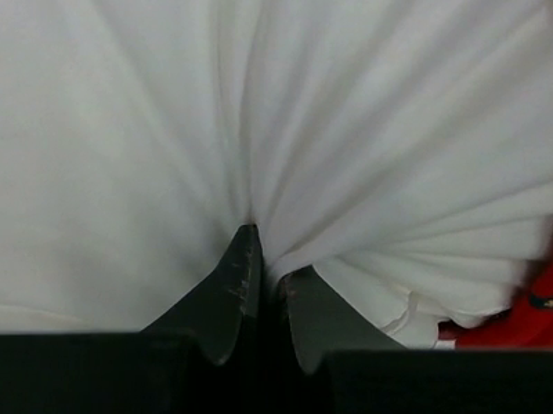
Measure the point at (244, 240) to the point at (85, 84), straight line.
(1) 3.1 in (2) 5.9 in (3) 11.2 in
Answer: (1) 3.1 in
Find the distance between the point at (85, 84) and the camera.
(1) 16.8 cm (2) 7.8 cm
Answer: (1) 16.8 cm
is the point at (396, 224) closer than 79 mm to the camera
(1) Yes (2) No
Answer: (2) No
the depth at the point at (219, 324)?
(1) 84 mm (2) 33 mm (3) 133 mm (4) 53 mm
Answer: (1) 84 mm
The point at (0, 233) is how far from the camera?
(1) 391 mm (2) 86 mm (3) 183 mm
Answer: (3) 183 mm
